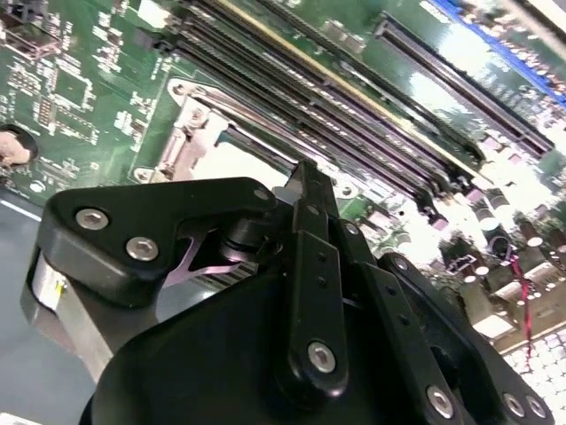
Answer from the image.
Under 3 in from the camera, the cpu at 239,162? nope
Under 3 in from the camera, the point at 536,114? nope
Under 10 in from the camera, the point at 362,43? yep
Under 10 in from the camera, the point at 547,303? yep
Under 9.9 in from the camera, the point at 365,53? yep
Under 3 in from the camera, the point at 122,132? nope
